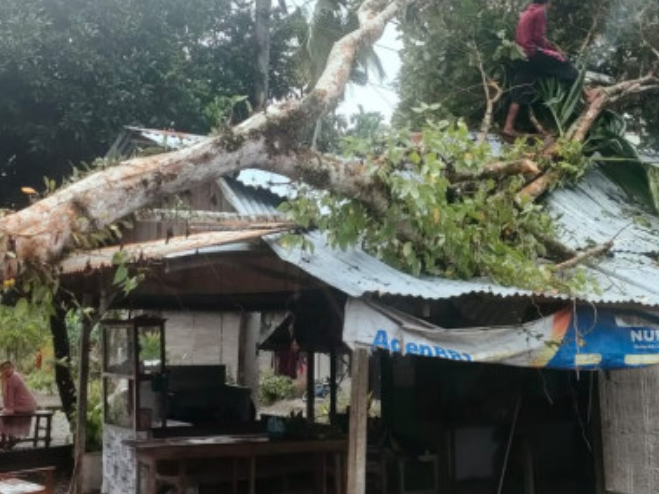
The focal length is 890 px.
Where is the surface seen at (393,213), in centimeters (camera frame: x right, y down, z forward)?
(48, -25, 663)

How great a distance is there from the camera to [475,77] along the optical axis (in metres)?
11.2

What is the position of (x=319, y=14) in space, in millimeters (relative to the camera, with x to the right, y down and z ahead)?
(-223, -4854, 18506)

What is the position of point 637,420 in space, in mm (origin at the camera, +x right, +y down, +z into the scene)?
(2898, 1630, 8505)

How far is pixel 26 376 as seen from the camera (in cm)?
2280

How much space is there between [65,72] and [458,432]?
8042mm

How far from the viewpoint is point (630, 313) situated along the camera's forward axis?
21.7ft

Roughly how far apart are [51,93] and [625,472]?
9.81 m

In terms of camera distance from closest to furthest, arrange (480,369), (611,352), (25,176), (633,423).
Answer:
1. (611,352)
2. (633,423)
3. (480,369)
4. (25,176)

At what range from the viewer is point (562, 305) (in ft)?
21.4

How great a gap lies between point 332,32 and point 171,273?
38.3 feet

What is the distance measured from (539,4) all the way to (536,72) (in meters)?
0.79

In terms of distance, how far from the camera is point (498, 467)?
35.2ft

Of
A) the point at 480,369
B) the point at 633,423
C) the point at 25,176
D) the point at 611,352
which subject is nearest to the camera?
the point at 611,352

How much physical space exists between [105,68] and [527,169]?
781 centimetres

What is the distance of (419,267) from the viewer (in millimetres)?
6613

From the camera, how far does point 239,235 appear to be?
612 cm

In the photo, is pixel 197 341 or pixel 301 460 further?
pixel 197 341

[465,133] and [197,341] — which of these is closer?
[465,133]

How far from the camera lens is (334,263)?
618cm

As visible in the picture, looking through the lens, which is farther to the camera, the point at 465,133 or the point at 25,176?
the point at 25,176

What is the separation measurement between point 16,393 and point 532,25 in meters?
7.85

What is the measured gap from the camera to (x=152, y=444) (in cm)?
819
